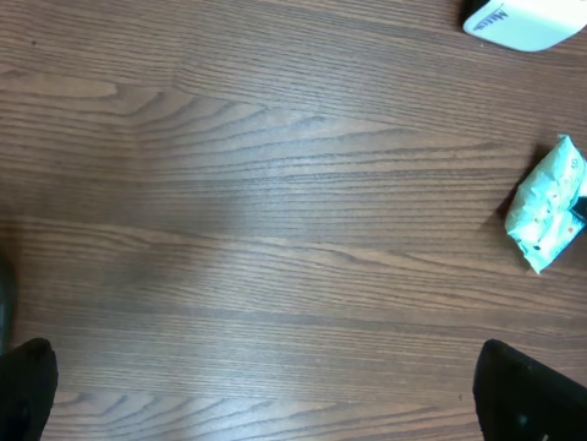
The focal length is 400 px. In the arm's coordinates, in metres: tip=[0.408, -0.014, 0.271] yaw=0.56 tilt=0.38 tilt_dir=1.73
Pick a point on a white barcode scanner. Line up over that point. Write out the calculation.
White barcode scanner: pixel (525, 25)
Going straight down, the gripper lands at: (213, 226)
Gap right in the image ~ 0.267 m
Gap up in the image ~ 0.180 m
Image right, in the arm's axes = (cos(yaw), sin(yaw)) = (cos(0.56), sin(0.56)) = (0.847, 0.531)
Image up, in the arm's axes = (-sin(yaw), cos(yaw)) = (-0.531, 0.847)
Move = gap right * image right + gap up * image up = 0.267 * (0.847, 0.531) + 0.180 * (-0.531, 0.847) = (0.131, 0.294) m
Goal = tip + move = (0.408, -0.014) + (0.131, 0.294) = (0.539, 0.280) m
Distance to move = sqrt(0.131**2 + 0.294**2) = 0.322 m
Lined up before moving (within 0.02 m)? 0.322 >= 0.02, so no
